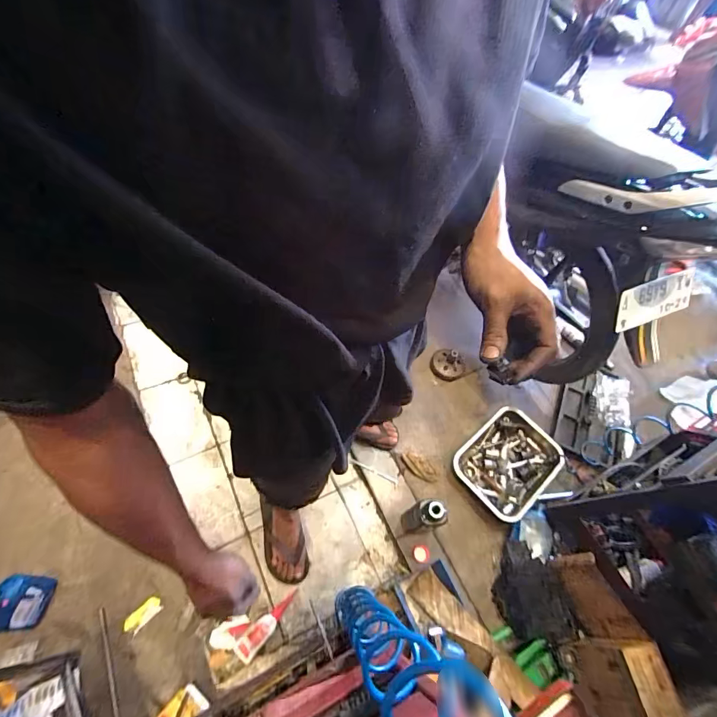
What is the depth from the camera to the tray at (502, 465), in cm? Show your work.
Opposite edges: (541, 428), (477, 499)
Actual size across the line of sight ≈ 31.2 cm
Size in the image = sqrt((541 - 477)^2 + (499 - 428)^2) = 96 px
Focal length ≈ 390 px
Distance = focal length * actual size / size in the image = 390 * 31.2 / 96 = 126.8 cm
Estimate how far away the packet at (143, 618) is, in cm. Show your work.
Opposite edges: (124, 633), (160, 599)
Actual size across the line of sight ≈ 13.0 cm
Size in the image = sqrt((160 - 124)^2 + (633 - 599)^2) = 50 px
Distance = focal length * actual size / size in the image = 390 * 13.0 / 50 = 101.4 cm
